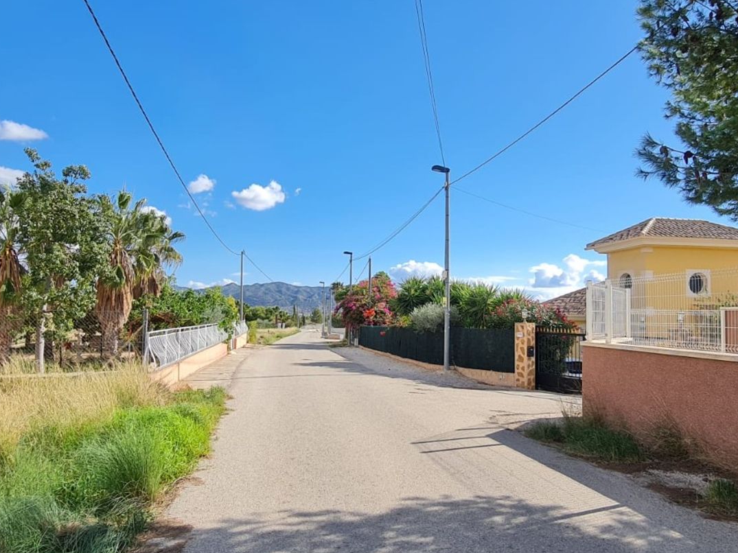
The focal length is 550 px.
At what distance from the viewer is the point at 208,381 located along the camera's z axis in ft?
60.2

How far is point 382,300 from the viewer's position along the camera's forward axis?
38.9 m

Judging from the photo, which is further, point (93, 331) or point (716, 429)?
point (93, 331)

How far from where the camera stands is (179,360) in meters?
19.1

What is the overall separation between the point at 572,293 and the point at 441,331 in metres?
8.92

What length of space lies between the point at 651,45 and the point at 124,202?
1778cm

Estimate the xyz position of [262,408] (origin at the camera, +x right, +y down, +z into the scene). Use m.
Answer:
(-2.30, 2.88, 11.87)

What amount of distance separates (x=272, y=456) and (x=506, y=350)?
1301 centimetres

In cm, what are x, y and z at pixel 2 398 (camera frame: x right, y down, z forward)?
(-522, 176, 785)

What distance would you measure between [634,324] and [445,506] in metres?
5.48

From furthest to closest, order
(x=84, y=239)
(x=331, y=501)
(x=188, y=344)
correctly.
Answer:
(x=188, y=344), (x=84, y=239), (x=331, y=501)

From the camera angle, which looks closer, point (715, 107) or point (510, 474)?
point (715, 107)

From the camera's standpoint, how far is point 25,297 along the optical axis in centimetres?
1379

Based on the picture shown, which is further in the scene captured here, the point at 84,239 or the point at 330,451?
the point at 84,239

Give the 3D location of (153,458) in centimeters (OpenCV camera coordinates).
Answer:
(-218, 185, 554)

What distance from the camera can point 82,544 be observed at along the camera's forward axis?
4008 mm

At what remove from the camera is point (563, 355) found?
54.6 feet

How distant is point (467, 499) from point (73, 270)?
12.5 m

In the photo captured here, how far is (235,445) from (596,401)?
6.10 meters

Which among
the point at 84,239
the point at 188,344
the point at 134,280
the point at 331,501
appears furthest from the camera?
the point at 188,344

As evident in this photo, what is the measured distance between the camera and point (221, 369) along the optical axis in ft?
78.5

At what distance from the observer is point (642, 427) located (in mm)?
7967

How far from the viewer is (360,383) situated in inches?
698
